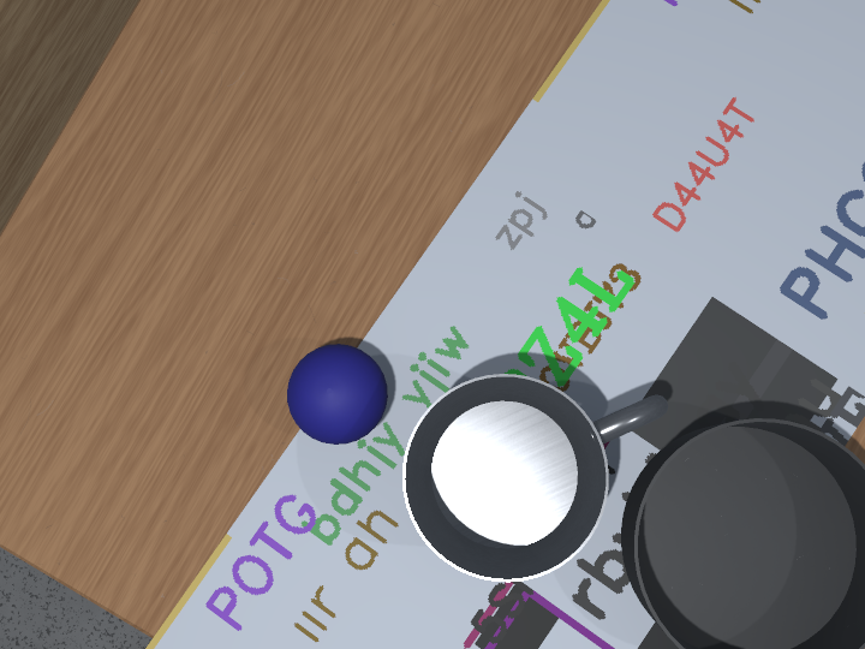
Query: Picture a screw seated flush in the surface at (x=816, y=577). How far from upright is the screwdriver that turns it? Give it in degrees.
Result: 0
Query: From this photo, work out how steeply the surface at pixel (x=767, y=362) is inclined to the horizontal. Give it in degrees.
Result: 0
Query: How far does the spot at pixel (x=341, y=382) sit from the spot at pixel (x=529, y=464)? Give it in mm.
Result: 100
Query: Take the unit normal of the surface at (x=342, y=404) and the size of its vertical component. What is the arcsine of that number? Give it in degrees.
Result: 69
